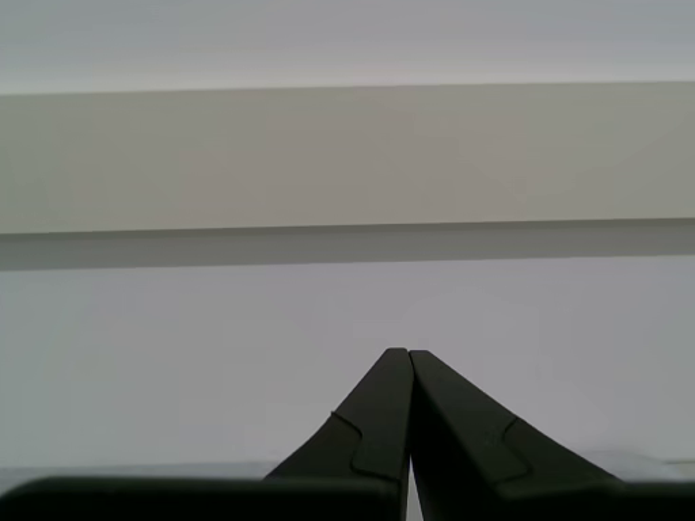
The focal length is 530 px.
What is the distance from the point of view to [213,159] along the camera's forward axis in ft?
1.41

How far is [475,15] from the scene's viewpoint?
16.33 inches

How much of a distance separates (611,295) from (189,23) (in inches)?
17.51

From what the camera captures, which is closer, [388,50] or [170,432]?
[388,50]

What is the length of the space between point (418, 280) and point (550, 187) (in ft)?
0.47

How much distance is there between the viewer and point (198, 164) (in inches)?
16.98

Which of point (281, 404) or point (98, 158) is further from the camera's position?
point (281, 404)

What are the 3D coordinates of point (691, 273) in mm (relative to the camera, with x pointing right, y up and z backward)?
(328, -12, -488)

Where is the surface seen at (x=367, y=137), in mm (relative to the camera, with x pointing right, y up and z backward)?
(16, 97, -421)

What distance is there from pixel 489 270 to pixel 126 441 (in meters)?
0.41

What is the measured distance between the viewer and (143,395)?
538 mm

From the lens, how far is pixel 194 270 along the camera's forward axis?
50.1cm

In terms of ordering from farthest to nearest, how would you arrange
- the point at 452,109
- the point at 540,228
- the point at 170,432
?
1. the point at 170,432
2. the point at 540,228
3. the point at 452,109

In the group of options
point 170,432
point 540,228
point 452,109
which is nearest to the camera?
point 452,109

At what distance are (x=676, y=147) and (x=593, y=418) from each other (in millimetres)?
286

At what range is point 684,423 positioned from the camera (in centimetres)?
53.7

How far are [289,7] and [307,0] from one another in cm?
1.5

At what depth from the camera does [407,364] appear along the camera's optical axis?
9.6cm

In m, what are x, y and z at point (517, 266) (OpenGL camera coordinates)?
(0.161, -0.006, -0.492)

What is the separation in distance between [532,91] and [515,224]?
120 millimetres

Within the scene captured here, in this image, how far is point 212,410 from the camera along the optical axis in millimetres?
543

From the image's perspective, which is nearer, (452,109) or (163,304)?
(452,109)

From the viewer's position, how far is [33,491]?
3.4cm
